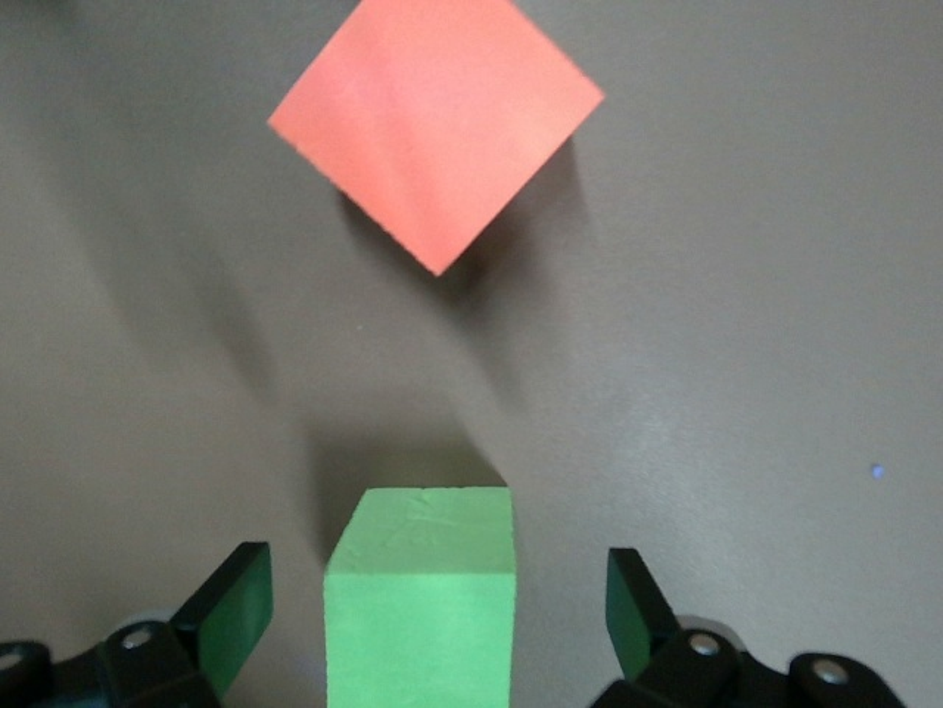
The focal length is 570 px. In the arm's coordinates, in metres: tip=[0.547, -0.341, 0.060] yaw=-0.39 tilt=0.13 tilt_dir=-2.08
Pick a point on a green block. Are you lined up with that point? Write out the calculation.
Green block: at (423, 592)
Where the gripper would land: (444, 542)
Offset right in the image: about -0.006 m
Offset up in the image: about -0.010 m
Image right, in the arm's axes = (cos(yaw), sin(yaw)) = (cos(-0.39), sin(-0.39)) = (0.925, -0.380)
Image up, in the arm's axes = (-sin(yaw), cos(yaw)) = (0.380, 0.925)
Move = offset right * image right + offset up * image up = -0.006 * (0.925, -0.380) + (-0.010) * (0.380, 0.925) = (-0.009, -0.007) m
Goal = tip + move = (0.547, -0.341) + (-0.009, -0.007) = (0.538, -0.348) m
Distance to move = sqrt((-0.009)^2 + (-0.007)^2) = 0.011 m
Lined up (within 0.02 m)? 0.011 < 0.02, so yes
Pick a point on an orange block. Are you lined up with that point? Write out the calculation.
Orange block: at (438, 127)
Where the gripper would land: (444, 542)
Offset right in the image: about 0.003 m
Offset up in the image: about 0.122 m
Image right, in the arm's axes = (cos(yaw), sin(yaw)) = (cos(-0.39), sin(-0.39)) = (0.925, -0.380)
Image up, in the arm's axes = (-sin(yaw), cos(yaw)) = (0.380, 0.925)
Move = offset right * image right + offset up * image up = 0.003 * (0.925, -0.380) + 0.122 * (0.380, 0.925) = (0.049, 0.112) m
Goal = tip + move = (0.547, -0.341) + (0.049, 0.112) = (0.596, -0.229) m
Distance to move = sqrt(0.049^2 + 0.112^2) = 0.122 m
Lined up (within 0.02 m)? 0.122 >= 0.02, so no
